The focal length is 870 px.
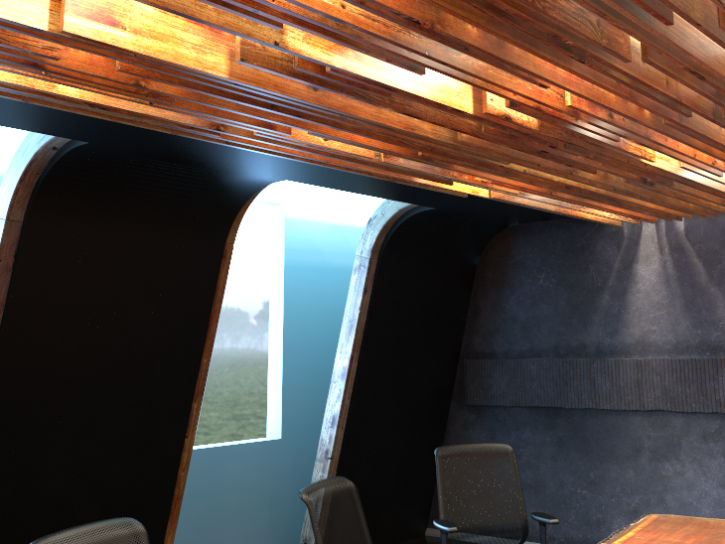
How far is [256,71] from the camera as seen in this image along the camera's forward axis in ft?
11.6

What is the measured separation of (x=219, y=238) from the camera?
651 cm

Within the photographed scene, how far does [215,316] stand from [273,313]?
2.06 m

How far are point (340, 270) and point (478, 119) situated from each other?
5.25 m

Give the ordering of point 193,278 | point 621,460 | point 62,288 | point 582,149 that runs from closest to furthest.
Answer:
point 582,149 → point 62,288 → point 193,278 → point 621,460

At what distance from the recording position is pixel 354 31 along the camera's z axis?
2947mm

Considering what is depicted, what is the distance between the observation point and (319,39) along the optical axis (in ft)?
10.5

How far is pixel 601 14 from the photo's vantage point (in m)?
2.74

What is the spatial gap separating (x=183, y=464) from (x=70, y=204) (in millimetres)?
2245

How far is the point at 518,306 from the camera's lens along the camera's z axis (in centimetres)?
868

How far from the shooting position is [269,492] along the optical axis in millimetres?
8390

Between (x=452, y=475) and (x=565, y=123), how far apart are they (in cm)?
265

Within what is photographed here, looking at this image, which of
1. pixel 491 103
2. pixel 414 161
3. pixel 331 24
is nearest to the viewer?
pixel 331 24

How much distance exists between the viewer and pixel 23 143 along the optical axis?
531cm

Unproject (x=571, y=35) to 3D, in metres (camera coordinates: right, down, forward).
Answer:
(0.74, -0.84, 2.99)

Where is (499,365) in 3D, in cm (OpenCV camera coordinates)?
(136, 92, 878)

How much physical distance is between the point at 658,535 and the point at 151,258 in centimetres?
365

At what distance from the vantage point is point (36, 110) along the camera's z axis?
4.35m

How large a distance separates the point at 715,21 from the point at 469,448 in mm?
3707

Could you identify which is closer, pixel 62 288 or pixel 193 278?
pixel 62 288

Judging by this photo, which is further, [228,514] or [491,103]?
[228,514]

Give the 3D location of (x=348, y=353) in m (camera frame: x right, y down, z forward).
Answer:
(-0.12, 0.71, 7.92)

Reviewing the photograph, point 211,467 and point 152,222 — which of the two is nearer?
point 152,222
